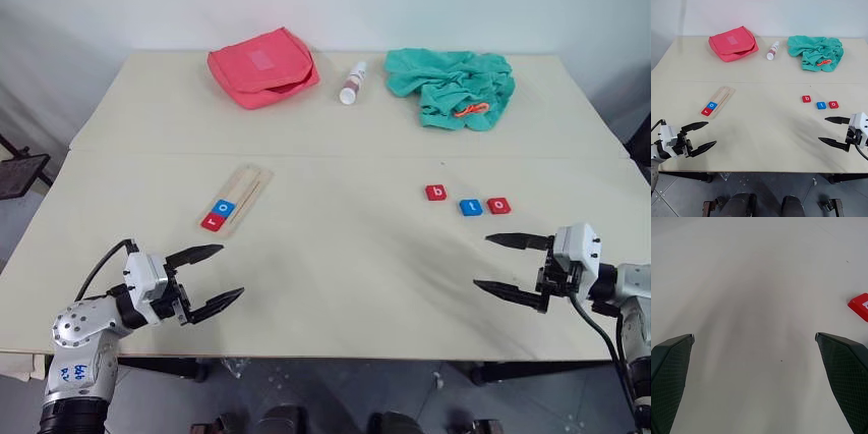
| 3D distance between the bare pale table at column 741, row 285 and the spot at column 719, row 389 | 12.1 cm |
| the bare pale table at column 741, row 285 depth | 20.6 cm |
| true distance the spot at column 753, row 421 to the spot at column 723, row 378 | 3.7 cm |
